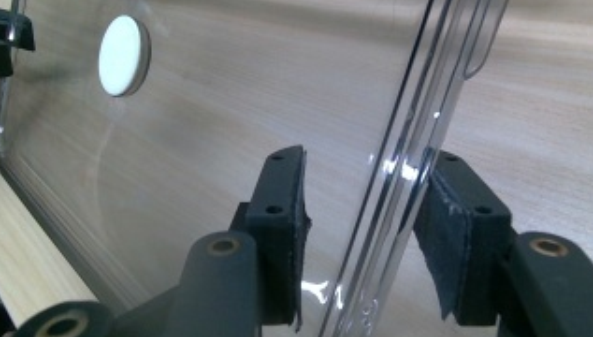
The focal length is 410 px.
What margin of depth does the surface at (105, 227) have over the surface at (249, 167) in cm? Approximately 3.1 cm
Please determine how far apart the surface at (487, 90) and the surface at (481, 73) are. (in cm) Approximately 0.7 cm
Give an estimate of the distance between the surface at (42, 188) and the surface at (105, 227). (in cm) Approximately 7.7 cm
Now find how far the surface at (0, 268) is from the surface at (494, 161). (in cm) Approximately 26.2 cm
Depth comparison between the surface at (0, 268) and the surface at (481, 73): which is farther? The surface at (0, 268)
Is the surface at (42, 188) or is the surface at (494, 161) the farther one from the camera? The surface at (42, 188)
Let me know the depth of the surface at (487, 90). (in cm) Approximately 14.0 cm
